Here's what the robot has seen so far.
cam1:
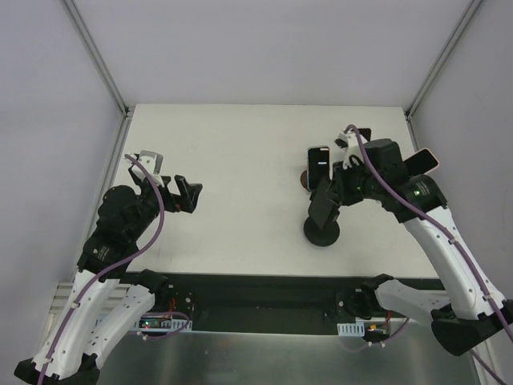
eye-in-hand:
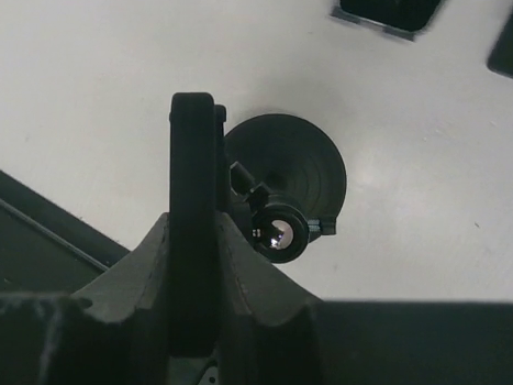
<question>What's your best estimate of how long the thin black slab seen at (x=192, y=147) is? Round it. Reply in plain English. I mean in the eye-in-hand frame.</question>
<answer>Maybe 0.07 metres.</answer>
